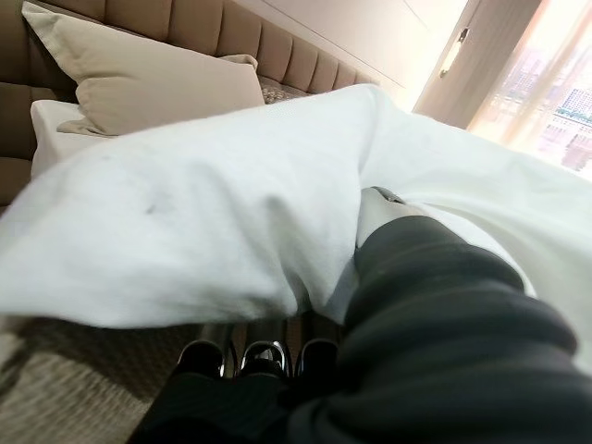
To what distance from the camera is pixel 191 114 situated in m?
0.765

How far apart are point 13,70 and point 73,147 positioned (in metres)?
0.359

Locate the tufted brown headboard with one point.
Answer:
(241,42)

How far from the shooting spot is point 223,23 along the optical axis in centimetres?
99.9

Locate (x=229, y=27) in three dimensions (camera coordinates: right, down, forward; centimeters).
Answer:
(-20.6, -72.0, 101.9)

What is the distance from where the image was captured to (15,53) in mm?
680

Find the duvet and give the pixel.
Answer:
(214,213)

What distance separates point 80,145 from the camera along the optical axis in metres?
0.577

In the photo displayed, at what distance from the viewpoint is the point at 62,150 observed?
0.555 metres

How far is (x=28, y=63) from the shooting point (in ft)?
2.308

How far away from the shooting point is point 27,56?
697 mm

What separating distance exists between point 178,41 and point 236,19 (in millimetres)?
241

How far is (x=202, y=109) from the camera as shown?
79.3cm

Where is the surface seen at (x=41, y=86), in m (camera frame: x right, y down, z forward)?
(-0.644, -0.368, 0.739)

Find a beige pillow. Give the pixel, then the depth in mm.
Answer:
[140, 78], 702 mm

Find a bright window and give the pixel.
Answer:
(546, 92)
